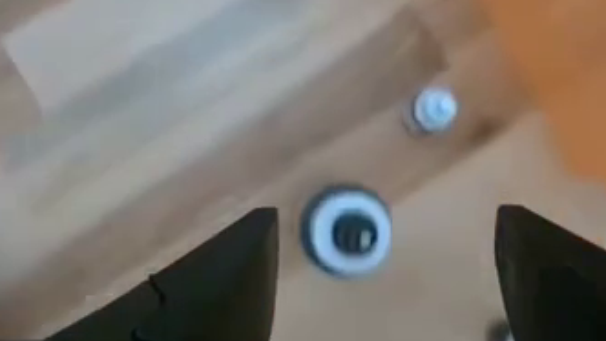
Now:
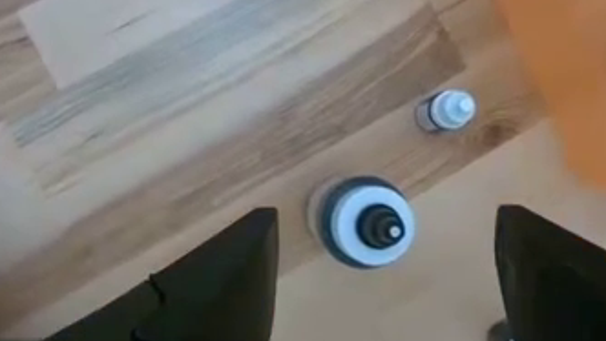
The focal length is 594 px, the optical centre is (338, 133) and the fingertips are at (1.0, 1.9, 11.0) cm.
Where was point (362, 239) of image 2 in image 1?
[339, 249]
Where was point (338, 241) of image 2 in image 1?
[317, 251]
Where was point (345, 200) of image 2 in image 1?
[321, 210]
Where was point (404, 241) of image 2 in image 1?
[380, 249]
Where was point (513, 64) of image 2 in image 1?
[497, 60]
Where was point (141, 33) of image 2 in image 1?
[124, 52]
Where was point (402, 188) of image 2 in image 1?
[385, 193]
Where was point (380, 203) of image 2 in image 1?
[356, 210]
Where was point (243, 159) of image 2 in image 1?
[230, 171]
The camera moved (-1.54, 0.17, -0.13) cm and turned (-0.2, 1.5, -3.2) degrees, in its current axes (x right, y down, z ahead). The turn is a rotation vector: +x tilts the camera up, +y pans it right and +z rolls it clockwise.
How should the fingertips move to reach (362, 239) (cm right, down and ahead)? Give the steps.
Match in image 1: (339, 249)
Lens distortion: small
Without the rotation = (339, 249) rotated by (0.2, -1.5, 3.2) degrees = (317, 246)
Disparity in x = 317 − 362 = -45 px
Pixels from centre = 317 − 338 = -21 px
Depth = (focal length × move right − pixels from centre × move ahead) / disparity = (594 × (-1.54) − (-21) × (-0.13)) / (-45) = (-914.76 − 2.73) / (-45) = -917.49 / (-45) = 20.4 cm
Right of the camera = (x − centre x) × depth / focal length = (362 − 338) × 20.4 / 594 = 0.8 cm
Down from the camera = (y − centre y) × depth / focal length = (239 − 133) × 20.4 / 594 = 3.6 cm
From the fingertips = (right, down, depth) − fingertips = (0.8, 3.6, 20.4) − (1.0, 1.9, 11.0) = (-0.2, 1.7, 9.4) cm
Between the fingers? no
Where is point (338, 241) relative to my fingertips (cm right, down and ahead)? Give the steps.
Match in image 1: (317, 251)
Lens distortion: small
Without the rotation = (317, 251) rotated by (0.2, -1.5, 3.2) degrees = (295, 247)
Disparity in x = 295 − 338 = -43 px
Pixels from centre = 295 − 338 = -43 px
Depth = (focal length × move right − pixels from centre × move ahead) / disparity = (594 × (-1.54) − (-43) × (-0.13)) / (-43) = (-914.76 − 5.59) / (-43) = -920.35 / (-43) = 21.4 cm
Right of the camera = (x − centre x) × depth / focal length = (338 − 338) × 21.4 / 594 = 0.0 cm
Down from the camera = (y − centre y) × depth / focal length = (241 − 133) × 21.4 / 594 = 3.9 cm
From the fingertips = (right, down, depth) − fingertips = (0.0, 3.9, 21.4) − (1.0, 1.9, 11.0) = (-1.0, 2.0, 10.4) cm
Between the fingers? no
